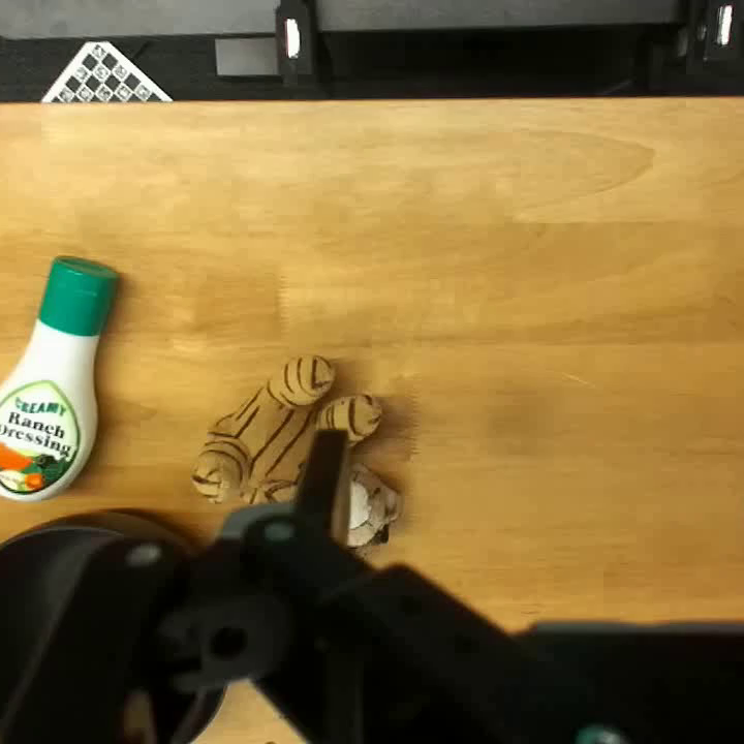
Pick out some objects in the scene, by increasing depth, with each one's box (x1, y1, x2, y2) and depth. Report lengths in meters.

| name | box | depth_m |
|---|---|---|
| tiger plush toy | [191, 355, 399, 547] | 0.440 |
| black and white checkerboard | [42, 41, 172, 103] | 1.190 |

